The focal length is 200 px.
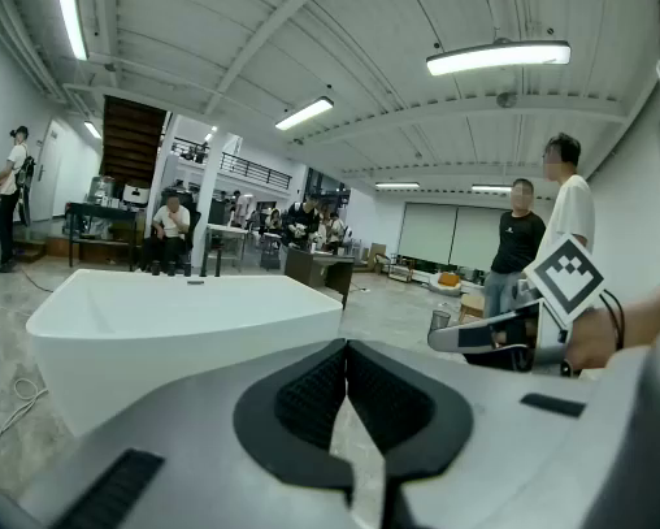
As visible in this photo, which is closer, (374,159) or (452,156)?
(452,156)

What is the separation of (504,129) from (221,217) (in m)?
5.21

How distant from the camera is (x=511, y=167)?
260.3 cm

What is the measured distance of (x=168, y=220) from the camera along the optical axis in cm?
240.6

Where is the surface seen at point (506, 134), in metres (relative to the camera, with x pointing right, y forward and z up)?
(2.572, 1.863, 1.853)

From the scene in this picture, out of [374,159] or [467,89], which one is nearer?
[467,89]

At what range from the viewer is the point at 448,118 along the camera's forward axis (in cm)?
203.5

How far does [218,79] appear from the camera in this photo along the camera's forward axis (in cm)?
189.5

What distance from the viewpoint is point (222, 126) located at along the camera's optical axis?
9.642 ft

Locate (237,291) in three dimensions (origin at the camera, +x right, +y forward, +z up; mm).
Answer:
(-569, 1160, -174)

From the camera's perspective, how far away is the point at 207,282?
117.8 centimetres

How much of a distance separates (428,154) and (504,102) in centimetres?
229.9

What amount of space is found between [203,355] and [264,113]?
3796 mm

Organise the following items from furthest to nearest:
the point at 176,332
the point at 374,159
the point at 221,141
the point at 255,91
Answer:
the point at 374,159 → the point at 221,141 → the point at 255,91 → the point at 176,332

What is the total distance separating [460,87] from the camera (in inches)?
55.59

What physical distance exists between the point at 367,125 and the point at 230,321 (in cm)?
318.9

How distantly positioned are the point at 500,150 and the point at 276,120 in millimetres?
4088

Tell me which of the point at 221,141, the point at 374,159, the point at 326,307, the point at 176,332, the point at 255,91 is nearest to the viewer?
the point at 176,332

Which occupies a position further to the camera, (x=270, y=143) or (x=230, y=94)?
(x=270, y=143)

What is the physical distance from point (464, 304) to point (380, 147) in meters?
3.26

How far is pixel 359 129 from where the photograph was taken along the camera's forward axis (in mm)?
2722

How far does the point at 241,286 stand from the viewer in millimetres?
1259

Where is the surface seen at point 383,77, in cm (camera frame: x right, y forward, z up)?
(59.7, 163.1, 215.0)
